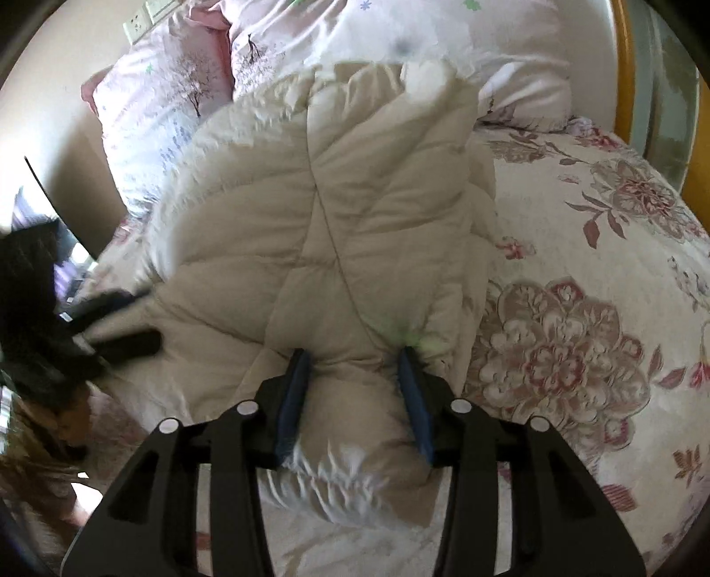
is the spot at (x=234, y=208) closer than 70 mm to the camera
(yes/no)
no

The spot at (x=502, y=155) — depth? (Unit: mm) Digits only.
260

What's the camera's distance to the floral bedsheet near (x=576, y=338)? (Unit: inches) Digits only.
4.9

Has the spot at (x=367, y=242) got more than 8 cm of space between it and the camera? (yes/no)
yes

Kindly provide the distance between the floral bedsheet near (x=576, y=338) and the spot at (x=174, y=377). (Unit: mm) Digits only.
225

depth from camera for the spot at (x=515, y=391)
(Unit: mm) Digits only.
120

